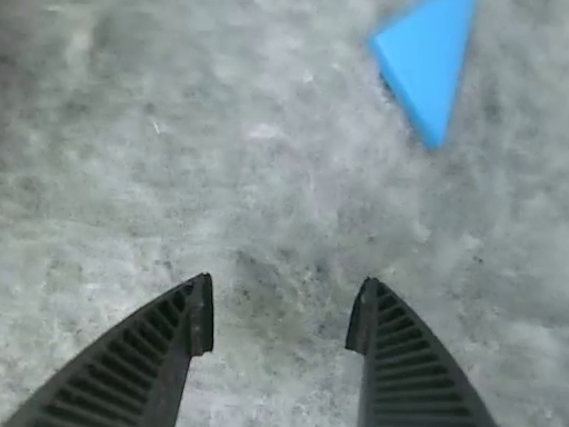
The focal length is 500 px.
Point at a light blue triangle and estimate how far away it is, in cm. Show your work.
Location: (431, 50)
Edges: (373, 37), (465, 58)
Size in the image = √((465 - 373)² + (58 - 37)²) = 94 px
Actual size ≈ 2.5 cm
Depth = focal length · actual size / size in the image = 500 · 2.5 / 94 = 13.3 cm
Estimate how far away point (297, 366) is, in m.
0.144
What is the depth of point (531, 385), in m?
0.148
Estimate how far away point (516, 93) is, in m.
0.141
